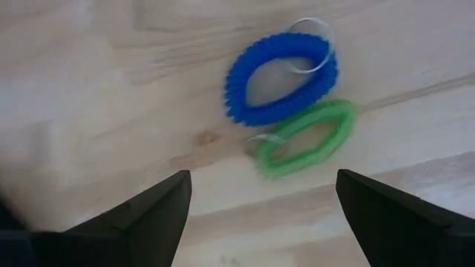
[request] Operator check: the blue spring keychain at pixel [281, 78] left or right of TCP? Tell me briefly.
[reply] The blue spring keychain at pixel [281, 78]? right.
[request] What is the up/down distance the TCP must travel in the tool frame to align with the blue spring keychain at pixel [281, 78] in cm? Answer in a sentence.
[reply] It's 4.1 centimeters up.
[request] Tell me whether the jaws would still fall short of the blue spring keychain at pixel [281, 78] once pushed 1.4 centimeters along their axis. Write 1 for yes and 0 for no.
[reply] 1
